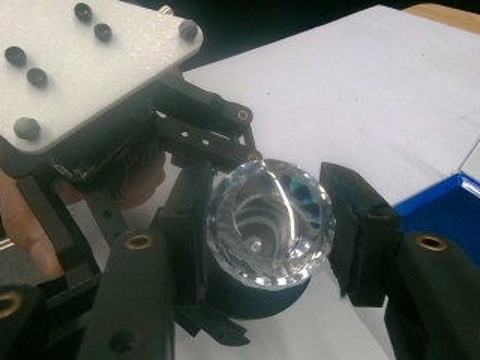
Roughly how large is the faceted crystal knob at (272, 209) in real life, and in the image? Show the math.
Physical size ≈ 3.2 cm
Opposite edges: (262, 287), (279, 162)
Size in the image = sqrt((279 - 262)^2 + (287 - 162)^2) = 126 px
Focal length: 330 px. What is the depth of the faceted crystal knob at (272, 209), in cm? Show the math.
Depth = focal length * physical size / size in the image = 330 * 3.2 / 126 = 8.4 cm
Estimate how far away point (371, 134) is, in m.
0.293
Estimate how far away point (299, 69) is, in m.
0.399
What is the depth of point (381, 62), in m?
0.381
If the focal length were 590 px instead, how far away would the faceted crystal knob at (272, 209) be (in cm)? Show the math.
Depth = focal length * physical size / size in the image = 590 * 3.2 / 126 = 15.0 cm
